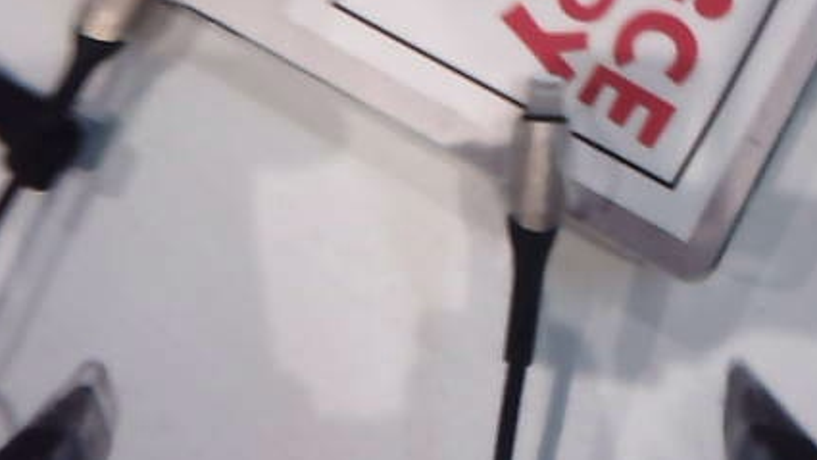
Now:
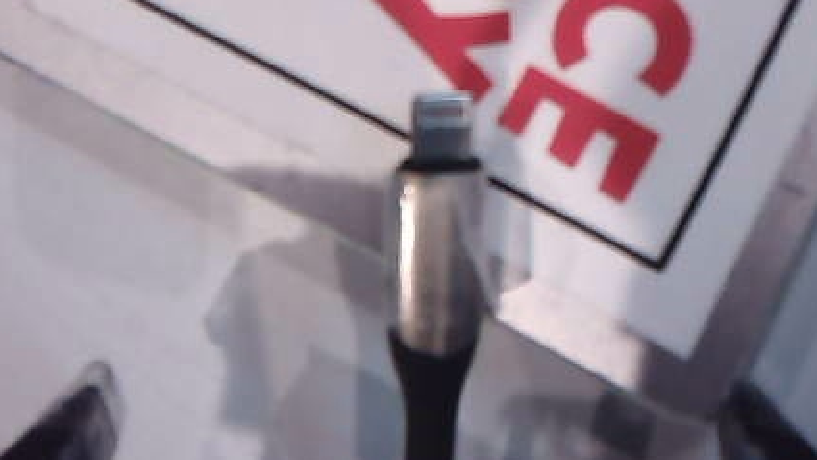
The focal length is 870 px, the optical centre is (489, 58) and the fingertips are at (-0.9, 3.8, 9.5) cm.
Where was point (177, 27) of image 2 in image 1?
[376, 32]
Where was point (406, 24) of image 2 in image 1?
[523, 36]
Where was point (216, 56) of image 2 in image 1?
[400, 51]
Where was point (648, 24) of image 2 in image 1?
[672, 41]
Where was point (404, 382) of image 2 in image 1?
[514, 248]
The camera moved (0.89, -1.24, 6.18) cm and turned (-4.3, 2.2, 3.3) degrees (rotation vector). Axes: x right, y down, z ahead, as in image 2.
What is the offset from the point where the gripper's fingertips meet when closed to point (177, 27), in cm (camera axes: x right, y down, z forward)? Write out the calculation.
Match in image 1: (376, 32)
Lens distortion: small
With the camera's turn undone = (376, 32) rotated by (4.3, -2.2, -3.3) degrees = (338, -26)
Shift in x = 338 - 177 = 161 px
Pixels from centre = 338 - 489 = -151 px
Depth = (focal length × move right - pixels from centre × move ahead) / shift = (870 × 0.89 - (-151) × 6.18) / 161 = (774.3 - (-933.18)) / 161 = 1707.48 / 161 = 10.6 cm
Right of the camera = (x - centre x) × depth / focal length = (177 - 489) × 10.6 / 870 = -3.8 cm
Down from the camera = (y - centre y) × depth / focal length = (27 - 58) × 10.6 / 870 = -0.4 cm
From the fingertips = (right, down, depth) - fingertips = (-3.8, -0.4, 10.6) - (-0.9, 3.8, 9.5) = (-2.9, -4.2, 1.1) cm
Is that point where the fingertips would close? no
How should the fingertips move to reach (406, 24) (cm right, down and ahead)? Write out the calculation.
Match in image 1: (523, 36)
Lens distortion: small
With the camera's turn undone = (523, 36) rotated by (4.3, -2.2, -3.3) degrees = (486, -30)
Shift in x = 486 - 406 = 80 px
Pixels from centre = 486 - 489 = -3 px
Depth = (focal length × move right - pixels from centre × move ahead) / shift = (870 × 0.89 - (-3) × 6.18) / 80 = (774.3 - (-18.54)) / 80 = 792.84 / 80 = 9.9 cm
Right of the camera = (x - centre x) × depth / focal length = (406 - 489) × 9.9 / 870 = -0.9 cm
Down from the camera = (y - centre y) × depth / focal length = (24 - 58) × 9.9 / 870 = -0.4 cm
From the fingertips = (right, down, depth) - fingertips = (-0.9, -0.4, 9.9) - (-0.9, 3.8, 9.5) = (0.0, -4.2, 0.4) cm
Is that point where the fingertips would close? no
